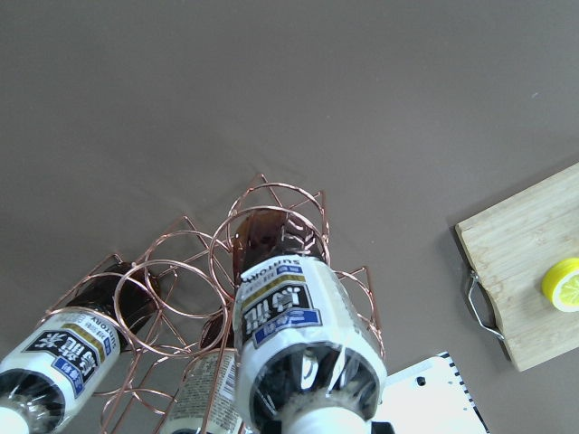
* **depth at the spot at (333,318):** 7.6 inches.
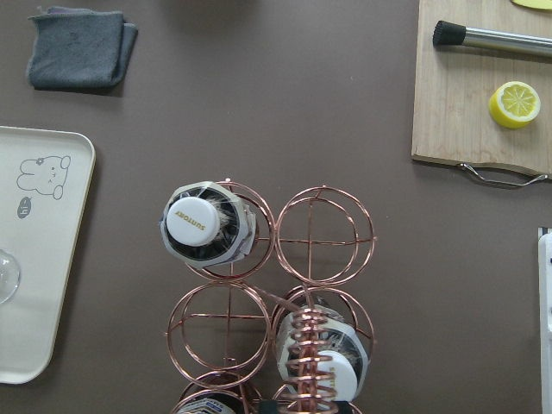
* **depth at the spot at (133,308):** 18.8 inches.
